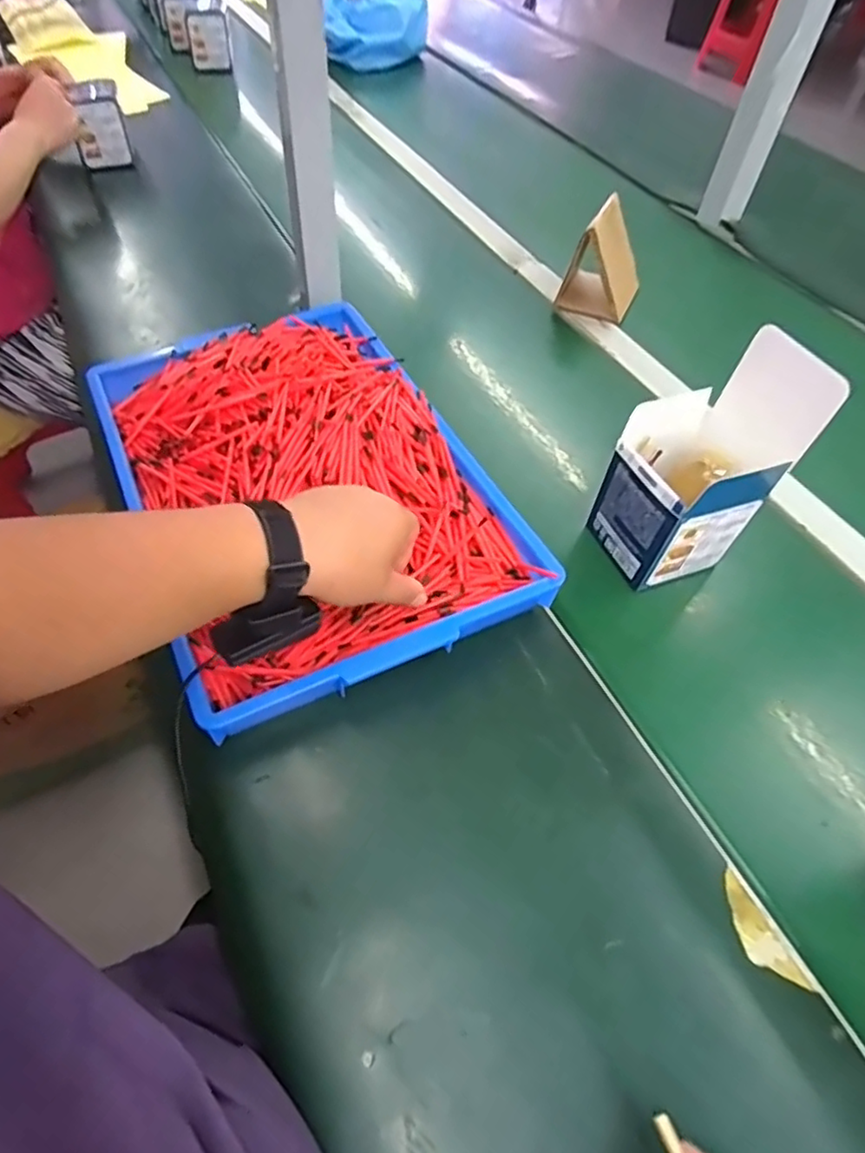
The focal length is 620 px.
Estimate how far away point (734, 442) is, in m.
0.431
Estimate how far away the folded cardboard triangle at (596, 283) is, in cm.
74.2
